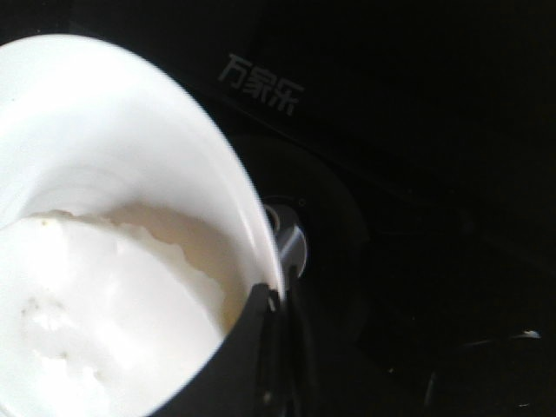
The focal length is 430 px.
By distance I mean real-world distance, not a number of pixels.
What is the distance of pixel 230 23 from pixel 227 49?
1.3 centimetres

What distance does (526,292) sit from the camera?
0.562 ft

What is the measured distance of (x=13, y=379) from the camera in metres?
0.146

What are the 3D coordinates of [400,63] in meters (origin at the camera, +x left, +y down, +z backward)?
(-0.056, -0.060, -0.191)

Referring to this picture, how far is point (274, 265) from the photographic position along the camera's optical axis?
4.41 inches

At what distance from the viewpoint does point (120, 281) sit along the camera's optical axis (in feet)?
0.426

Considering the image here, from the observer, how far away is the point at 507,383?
6.74 inches

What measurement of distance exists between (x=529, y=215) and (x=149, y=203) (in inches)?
5.76

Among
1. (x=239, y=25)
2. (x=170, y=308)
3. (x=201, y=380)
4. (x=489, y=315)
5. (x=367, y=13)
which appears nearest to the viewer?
(x=201, y=380)

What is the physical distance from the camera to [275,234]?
0.175 metres

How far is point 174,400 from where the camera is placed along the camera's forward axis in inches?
2.59

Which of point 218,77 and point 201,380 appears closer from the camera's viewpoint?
point 201,380

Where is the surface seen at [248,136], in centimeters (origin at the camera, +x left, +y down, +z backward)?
(1.3, -3.0, -21.1)

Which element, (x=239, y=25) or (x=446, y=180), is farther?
(x=239, y=25)

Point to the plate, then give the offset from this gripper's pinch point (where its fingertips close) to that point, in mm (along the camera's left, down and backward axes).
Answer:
[113, 113], offset (53, -58, -17)

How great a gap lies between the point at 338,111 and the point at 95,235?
0.393 feet

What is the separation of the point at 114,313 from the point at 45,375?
0.123 feet

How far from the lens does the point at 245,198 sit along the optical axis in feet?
0.405
